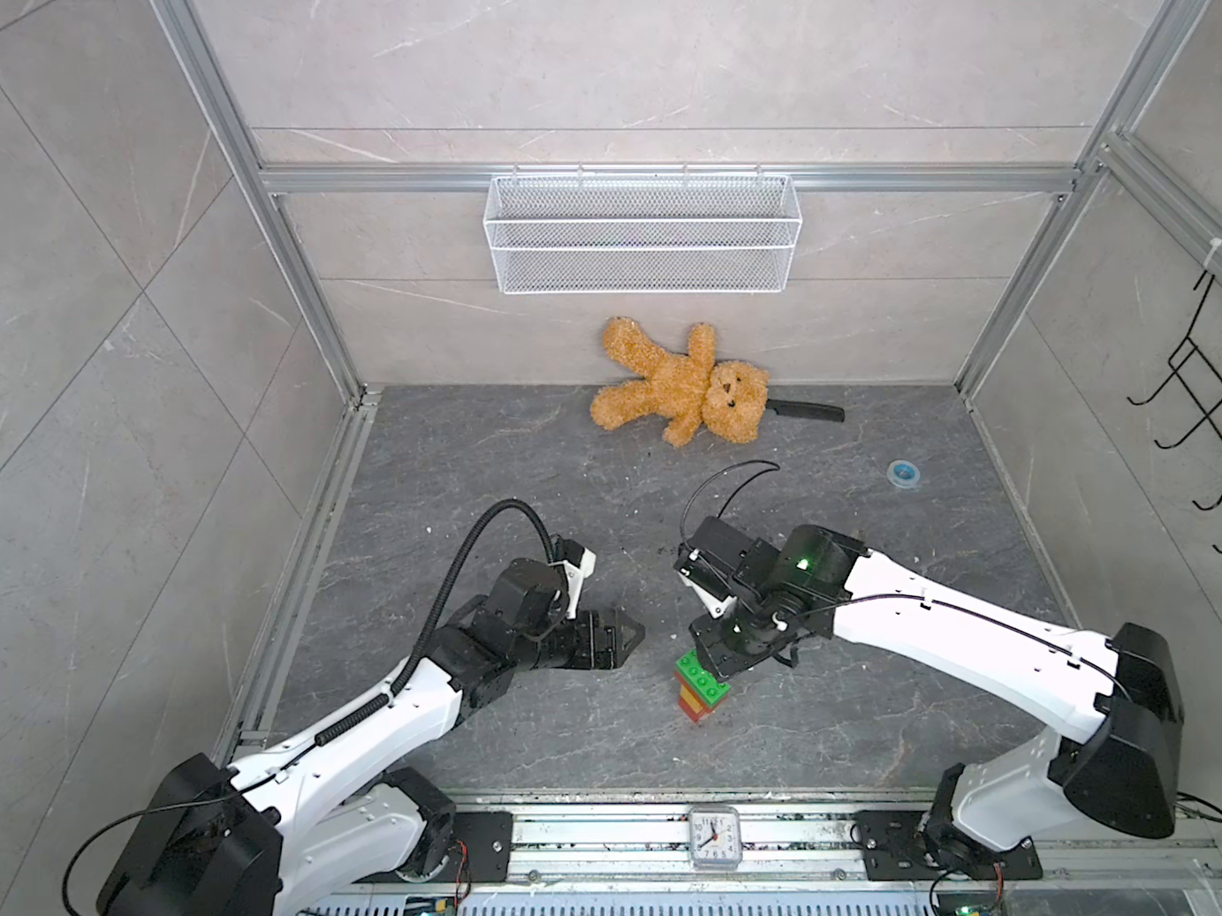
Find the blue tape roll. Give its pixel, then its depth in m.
(902, 473), 1.101 m
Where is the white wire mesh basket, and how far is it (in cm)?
(755, 237), 90.7 cm
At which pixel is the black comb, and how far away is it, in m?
(832, 412), 1.199 m
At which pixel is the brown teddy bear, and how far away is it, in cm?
(694, 394), 113.6 cm
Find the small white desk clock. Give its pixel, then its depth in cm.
(716, 839), 74.5 cm
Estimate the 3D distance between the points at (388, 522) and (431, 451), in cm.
15.3
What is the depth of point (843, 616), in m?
0.504
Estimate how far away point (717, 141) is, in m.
0.908
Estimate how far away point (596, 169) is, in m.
0.919
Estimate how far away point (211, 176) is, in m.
0.867
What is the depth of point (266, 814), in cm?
42.7
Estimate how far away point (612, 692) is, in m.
0.871
